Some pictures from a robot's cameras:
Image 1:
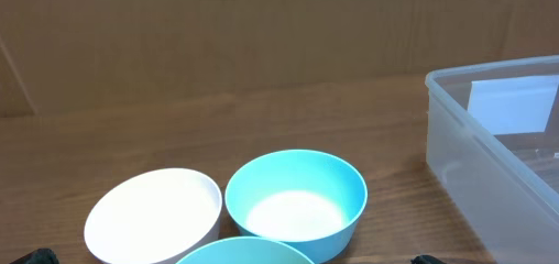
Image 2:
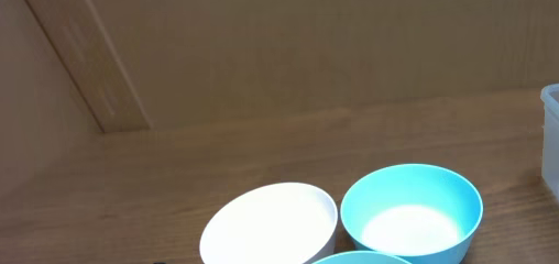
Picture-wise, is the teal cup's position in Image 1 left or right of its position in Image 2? Left.
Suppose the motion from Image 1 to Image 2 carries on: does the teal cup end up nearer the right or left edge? Right.
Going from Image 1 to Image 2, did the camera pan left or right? Left.
